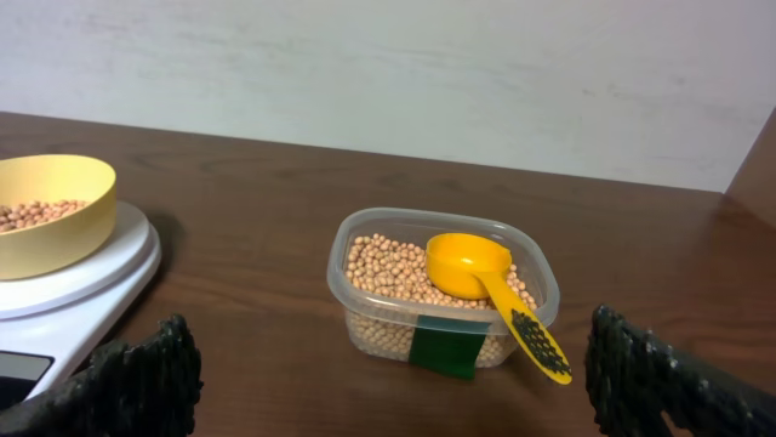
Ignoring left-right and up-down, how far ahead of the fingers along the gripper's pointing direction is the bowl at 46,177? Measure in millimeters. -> 231mm
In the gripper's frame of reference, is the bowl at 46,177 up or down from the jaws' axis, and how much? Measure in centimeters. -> 3.3cm down
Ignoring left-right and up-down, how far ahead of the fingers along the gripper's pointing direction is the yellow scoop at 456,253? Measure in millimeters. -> 205mm
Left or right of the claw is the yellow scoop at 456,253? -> right
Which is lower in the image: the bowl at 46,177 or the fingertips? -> the fingertips
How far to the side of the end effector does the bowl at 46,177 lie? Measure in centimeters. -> 28.0cm to the left
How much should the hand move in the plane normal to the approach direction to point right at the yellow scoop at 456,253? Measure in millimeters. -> 57mm to the right / 87mm down
